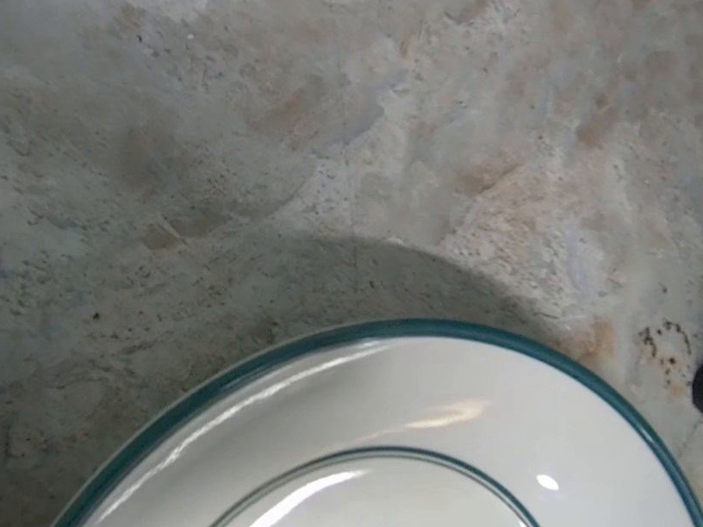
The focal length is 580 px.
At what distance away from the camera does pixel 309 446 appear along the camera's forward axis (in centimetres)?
13.7

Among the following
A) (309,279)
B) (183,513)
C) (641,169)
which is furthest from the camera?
(641,169)

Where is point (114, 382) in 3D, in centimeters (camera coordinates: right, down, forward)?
(-5.6, 2.6, 12.9)

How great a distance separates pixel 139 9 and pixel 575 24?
128 millimetres

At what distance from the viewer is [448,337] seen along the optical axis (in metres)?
0.14

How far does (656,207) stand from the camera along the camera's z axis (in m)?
0.20

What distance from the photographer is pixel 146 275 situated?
0.13 meters

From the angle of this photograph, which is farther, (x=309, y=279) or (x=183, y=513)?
(x=309, y=279)

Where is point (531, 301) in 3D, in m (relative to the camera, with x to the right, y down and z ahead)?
(0.050, 0.010, 0.181)

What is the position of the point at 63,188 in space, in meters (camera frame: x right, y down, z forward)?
(-0.067, -0.016, 0.124)

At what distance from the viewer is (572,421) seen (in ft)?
0.53

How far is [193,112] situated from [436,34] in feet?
0.24

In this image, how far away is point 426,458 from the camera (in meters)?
0.15

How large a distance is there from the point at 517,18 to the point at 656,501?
128mm

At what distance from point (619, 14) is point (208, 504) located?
178 millimetres

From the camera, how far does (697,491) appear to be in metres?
0.21

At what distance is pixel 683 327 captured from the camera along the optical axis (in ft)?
0.68

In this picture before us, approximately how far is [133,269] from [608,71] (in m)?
0.15

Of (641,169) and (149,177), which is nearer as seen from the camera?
(149,177)

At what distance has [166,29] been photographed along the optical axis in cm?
13.5

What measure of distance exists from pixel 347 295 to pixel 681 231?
0.379ft

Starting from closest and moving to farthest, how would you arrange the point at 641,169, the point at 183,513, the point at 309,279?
the point at 183,513 < the point at 309,279 < the point at 641,169

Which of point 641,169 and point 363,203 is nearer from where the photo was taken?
point 363,203
